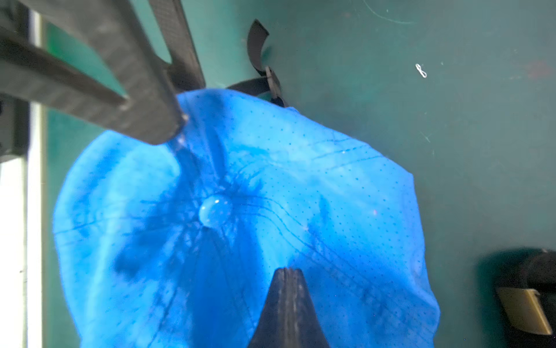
Of the spot at pixel (x=482, y=177) and the spot at pixel (x=109, y=99), which is a longer way from the camera?
I'd go with the spot at pixel (x=482, y=177).
Is the spot at pixel (x=67, y=196) nearer to the point the photo was taken from than the spot at pixel (x=421, y=98)? Write 1 for yes and 0 for no.
1
What is the depth value of the spot at pixel (x=415, y=95)?
About 6.3 in.
What's the depth of the spot at pixel (x=511, y=142) in this frame?
5.8 in.
Range to the spot at pixel (x=439, y=190)?
Estimated at 5.8 in.
Measure how far the spot at pixel (x=482, y=177) and the spot at pixel (x=421, y=98) are from each other.
That's roughly 2.8 in.
I need the actual distance from the spot at pixel (x=415, y=95) to the spot at pixel (x=109, y=99), not the on-screen one.
It's about 7.6 in.
Give an estimate of the distance between the spot at pixel (x=439, y=190) and the spot at pixel (x=67, y=196).
That's roughly 8.5 in.
